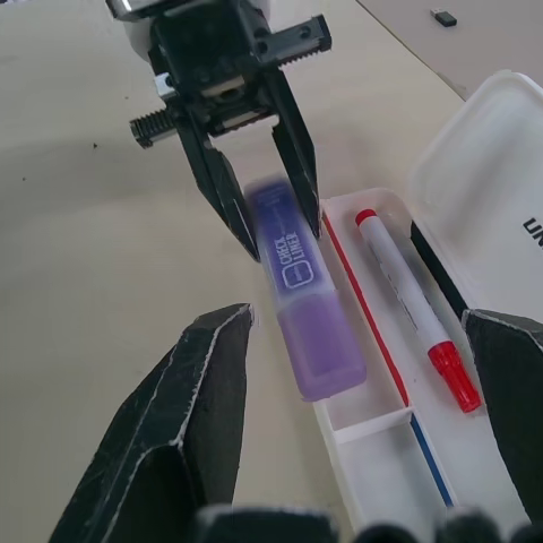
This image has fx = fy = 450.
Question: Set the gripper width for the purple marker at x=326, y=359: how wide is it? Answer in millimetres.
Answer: 24

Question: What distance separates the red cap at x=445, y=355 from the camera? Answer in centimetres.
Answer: 21.0

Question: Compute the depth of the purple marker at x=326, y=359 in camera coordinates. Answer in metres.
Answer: 0.162

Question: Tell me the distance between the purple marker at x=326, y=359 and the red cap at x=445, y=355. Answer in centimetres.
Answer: 7.4

